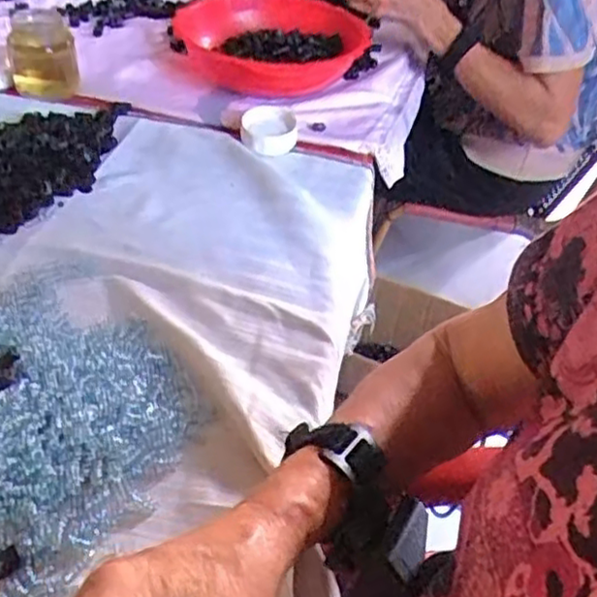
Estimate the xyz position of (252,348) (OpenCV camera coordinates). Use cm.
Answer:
(-3.6, 3.9, 53.4)

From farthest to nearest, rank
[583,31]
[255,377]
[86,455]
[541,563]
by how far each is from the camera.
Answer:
1. [583,31]
2. [255,377]
3. [86,455]
4. [541,563]

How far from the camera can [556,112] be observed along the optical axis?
94.7 cm

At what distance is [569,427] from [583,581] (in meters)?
0.060

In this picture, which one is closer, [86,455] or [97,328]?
[86,455]

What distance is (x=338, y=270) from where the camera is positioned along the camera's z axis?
636 millimetres

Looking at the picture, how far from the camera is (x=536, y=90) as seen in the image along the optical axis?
93.3 centimetres

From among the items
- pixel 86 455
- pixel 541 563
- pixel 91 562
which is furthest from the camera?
pixel 86 455

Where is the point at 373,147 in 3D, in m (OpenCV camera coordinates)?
(0.088, -0.177, 0.801)

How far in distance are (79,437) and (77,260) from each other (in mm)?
196

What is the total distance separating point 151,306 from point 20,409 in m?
0.142

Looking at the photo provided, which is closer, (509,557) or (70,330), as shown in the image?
(509,557)

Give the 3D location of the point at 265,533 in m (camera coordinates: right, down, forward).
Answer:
(-0.014, 0.101, 0.295)

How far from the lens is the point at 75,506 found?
41.2 centimetres

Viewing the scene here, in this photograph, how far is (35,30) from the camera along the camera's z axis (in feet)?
2.378

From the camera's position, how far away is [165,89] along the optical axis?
32.73 inches

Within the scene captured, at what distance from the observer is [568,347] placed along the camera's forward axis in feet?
0.977

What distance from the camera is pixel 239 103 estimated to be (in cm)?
84.3

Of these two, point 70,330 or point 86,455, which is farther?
point 70,330

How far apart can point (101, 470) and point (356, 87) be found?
0.652 metres

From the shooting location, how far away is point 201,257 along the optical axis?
0.612 metres

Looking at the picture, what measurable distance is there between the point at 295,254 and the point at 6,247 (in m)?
0.254
